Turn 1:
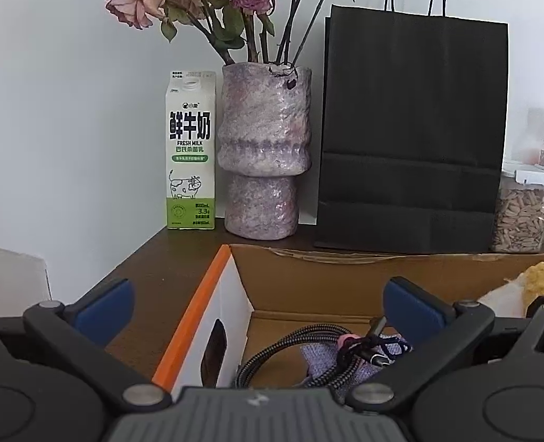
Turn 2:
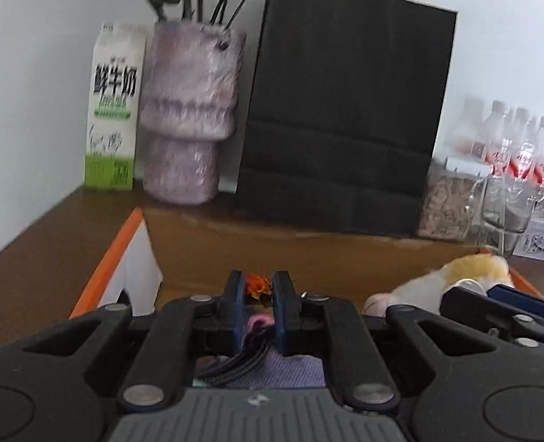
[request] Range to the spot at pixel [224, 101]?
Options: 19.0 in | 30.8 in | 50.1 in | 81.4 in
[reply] 19.0 in
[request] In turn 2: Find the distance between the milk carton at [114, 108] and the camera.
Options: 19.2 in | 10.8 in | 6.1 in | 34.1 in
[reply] 19.2 in
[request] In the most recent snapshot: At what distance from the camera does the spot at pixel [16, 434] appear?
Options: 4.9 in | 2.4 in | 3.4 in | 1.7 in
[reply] 1.7 in
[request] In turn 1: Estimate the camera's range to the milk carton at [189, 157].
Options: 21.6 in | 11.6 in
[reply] 21.6 in
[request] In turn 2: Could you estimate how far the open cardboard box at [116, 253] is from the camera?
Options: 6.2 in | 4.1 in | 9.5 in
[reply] 9.5 in
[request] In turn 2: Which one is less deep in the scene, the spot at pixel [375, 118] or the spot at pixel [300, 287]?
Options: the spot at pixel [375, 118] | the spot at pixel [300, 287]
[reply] the spot at pixel [300, 287]
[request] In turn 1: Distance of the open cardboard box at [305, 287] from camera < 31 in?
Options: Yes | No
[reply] Yes
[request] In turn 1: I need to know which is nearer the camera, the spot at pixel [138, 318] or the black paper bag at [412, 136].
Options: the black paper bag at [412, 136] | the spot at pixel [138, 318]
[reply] the spot at pixel [138, 318]
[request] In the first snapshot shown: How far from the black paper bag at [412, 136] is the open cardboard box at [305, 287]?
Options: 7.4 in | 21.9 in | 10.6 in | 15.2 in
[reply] 10.6 in
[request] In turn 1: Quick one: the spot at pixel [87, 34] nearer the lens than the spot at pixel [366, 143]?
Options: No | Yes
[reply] No
